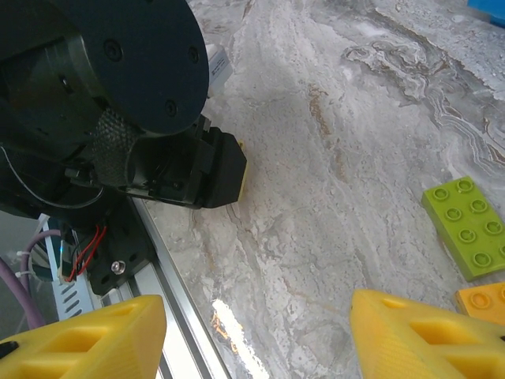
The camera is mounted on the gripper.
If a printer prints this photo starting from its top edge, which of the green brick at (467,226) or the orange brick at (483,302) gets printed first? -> the green brick
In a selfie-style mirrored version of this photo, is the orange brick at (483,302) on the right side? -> no
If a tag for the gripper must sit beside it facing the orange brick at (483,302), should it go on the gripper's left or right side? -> right
